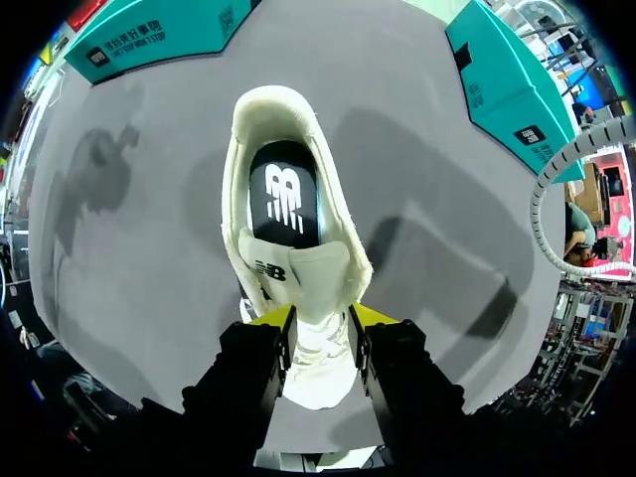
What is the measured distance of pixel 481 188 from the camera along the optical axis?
0.253m

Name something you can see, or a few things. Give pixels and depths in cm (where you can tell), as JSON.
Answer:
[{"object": "black insole", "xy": [284, 194], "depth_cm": 16.8}, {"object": "shoe tongue", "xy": [305, 280]}]

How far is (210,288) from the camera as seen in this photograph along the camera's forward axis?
198 millimetres

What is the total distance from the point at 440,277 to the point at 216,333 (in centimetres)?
28.4

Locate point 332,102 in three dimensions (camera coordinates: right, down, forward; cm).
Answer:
(1.2, -14.9, 21.9)

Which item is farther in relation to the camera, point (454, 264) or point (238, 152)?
point (454, 264)

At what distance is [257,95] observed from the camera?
9.2 centimetres

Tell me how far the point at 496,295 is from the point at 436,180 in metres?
0.240

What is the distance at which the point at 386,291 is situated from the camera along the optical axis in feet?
0.745

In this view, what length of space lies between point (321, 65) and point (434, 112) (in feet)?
0.567

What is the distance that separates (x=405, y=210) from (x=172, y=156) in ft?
0.927

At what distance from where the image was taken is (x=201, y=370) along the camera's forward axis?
0.624ft

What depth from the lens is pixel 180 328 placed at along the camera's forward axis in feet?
0.620

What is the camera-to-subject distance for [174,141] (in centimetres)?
19.0

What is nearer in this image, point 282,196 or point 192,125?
point 282,196

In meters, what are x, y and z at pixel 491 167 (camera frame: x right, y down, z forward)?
(0.284, -0.103, 0.259)

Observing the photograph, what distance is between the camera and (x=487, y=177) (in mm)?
256

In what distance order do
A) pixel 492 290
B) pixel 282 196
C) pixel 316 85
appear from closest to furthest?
pixel 282 196 < pixel 316 85 < pixel 492 290
